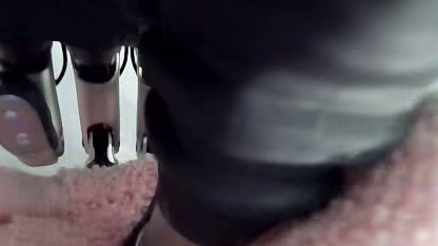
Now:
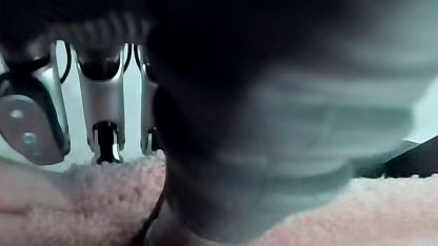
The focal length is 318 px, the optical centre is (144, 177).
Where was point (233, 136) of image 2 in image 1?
on the gripper
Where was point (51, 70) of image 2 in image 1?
on the gripper
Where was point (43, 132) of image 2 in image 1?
moved
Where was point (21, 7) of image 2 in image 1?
on the gripper
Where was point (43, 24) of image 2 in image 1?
on the gripper
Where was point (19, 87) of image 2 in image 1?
on the gripper
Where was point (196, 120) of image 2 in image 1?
on the gripper
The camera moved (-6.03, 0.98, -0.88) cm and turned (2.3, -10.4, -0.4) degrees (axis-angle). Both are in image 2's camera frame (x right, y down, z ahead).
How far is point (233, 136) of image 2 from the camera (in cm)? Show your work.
Match in image 1: it moves with the camera, so can't triangulate
Estimated depth ≈ 6.4 cm
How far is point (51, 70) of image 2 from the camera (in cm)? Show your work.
Match in image 1: it moves with the camera, so can't triangulate
Estimated depth ≈ 10.3 cm
